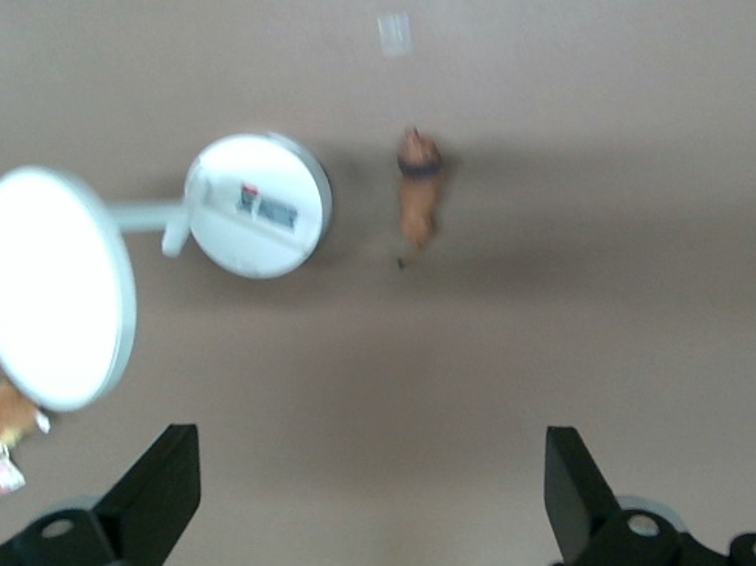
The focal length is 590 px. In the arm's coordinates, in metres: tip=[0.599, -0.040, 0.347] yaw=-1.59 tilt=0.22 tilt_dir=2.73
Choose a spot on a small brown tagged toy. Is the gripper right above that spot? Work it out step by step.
Small brown tagged toy: at (418, 158)
Going straight down, the gripper lands at: (430, 188)
Error right in the image ≈ -0.007 m
Error up in the image ≈ 0.026 m
Image right, in the arm's axes = (cos(yaw), sin(yaw)) = (cos(-1.59), sin(-1.59)) = (-0.019, -1.000)
Image up, in the arm's axes = (-sin(yaw), cos(yaw)) = (1.000, -0.019)
Move = error right × image right + error up × image up = -0.007 × (-0.019, -1.000) + 0.026 × (1.000, -0.019) = (0.026, 0.007) m
Goal = tip + move = (0.599, -0.040) + (0.026, 0.007) = (0.625, -0.033) m
Distance to move = √(0.026² + 0.007²) = 0.027 m
Lined up (within 0.02 m)? 0.027 ≥ 0.02, so no
